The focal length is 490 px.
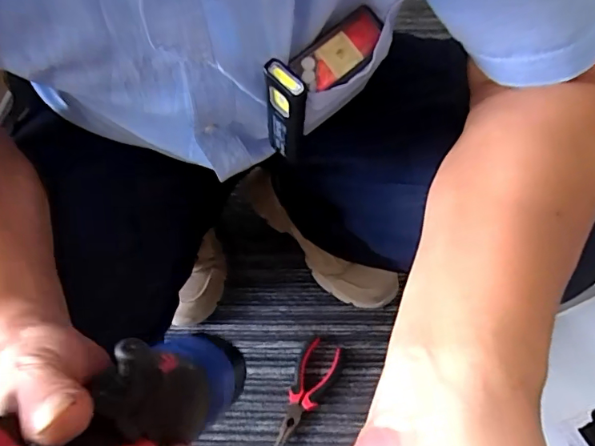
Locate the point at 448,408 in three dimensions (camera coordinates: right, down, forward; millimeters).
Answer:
(47, 58, 155)

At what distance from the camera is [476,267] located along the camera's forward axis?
19.7 centimetres

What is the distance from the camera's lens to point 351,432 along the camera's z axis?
2.002ft

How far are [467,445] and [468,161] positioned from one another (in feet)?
0.535

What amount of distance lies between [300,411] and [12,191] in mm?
429

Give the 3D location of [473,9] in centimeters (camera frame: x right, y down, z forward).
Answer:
(8.7, -10.6, 24.4)

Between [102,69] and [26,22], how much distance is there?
5.1 cm

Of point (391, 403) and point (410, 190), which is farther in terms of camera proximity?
point (410, 190)

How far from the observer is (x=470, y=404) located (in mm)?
152

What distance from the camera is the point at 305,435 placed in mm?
617

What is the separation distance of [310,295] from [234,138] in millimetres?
383

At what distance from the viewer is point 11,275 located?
0.288 m

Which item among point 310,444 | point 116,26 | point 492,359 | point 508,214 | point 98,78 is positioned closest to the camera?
point 492,359

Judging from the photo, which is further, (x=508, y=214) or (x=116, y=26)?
(x=116, y=26)

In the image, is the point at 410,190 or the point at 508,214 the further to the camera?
the point at 410,190

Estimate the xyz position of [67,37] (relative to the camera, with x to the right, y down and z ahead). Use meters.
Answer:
(-0.129, -0.104, 0.274)

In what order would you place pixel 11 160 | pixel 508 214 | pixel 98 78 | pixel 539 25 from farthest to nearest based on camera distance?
pixel 11 160 → pixel 98 78 → pixel 539 25 → pixel 508 214

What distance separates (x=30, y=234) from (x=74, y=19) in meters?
0.146

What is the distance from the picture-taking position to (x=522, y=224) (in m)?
0.207

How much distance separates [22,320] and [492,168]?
25.3 cm

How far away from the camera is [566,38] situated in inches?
9.74

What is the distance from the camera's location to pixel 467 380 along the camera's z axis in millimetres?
158

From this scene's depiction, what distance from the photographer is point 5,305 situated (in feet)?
0.877
